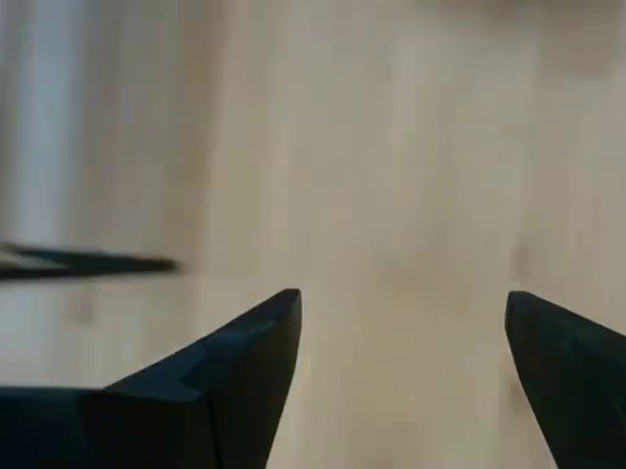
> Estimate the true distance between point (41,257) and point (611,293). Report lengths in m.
about 0.447 m
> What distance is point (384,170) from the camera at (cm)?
about 29.8 cm
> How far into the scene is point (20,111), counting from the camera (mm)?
about 396 mm
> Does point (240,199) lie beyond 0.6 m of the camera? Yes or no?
no
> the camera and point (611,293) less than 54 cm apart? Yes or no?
yes
